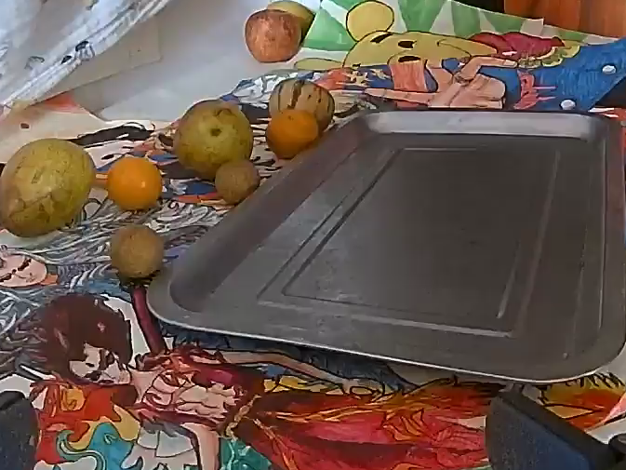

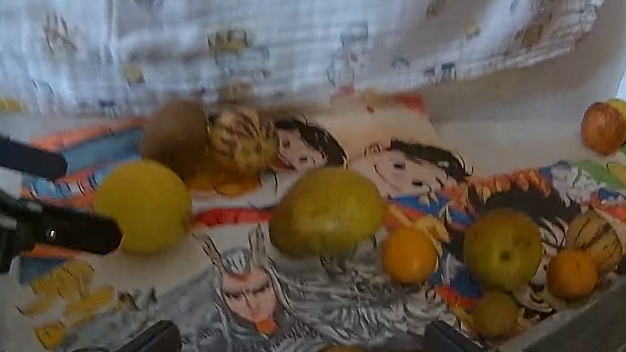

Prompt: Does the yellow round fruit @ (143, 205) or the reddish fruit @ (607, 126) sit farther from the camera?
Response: the reddish fruit

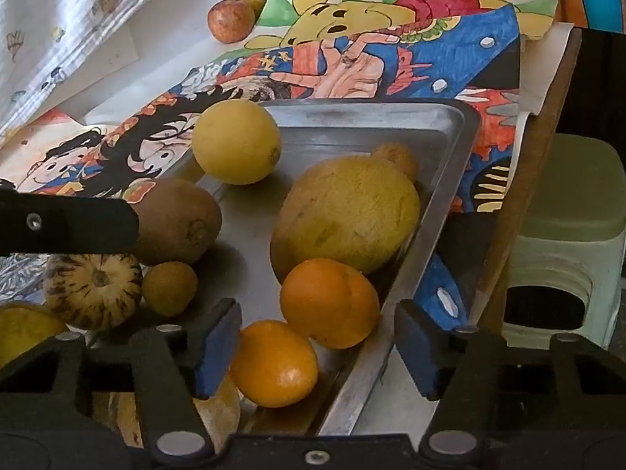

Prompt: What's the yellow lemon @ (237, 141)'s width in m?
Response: approx. 0.059 m

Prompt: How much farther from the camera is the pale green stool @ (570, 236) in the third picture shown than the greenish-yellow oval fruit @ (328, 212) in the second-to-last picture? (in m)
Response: 0.302 m

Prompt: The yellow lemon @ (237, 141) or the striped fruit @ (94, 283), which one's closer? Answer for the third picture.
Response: the striped fruit

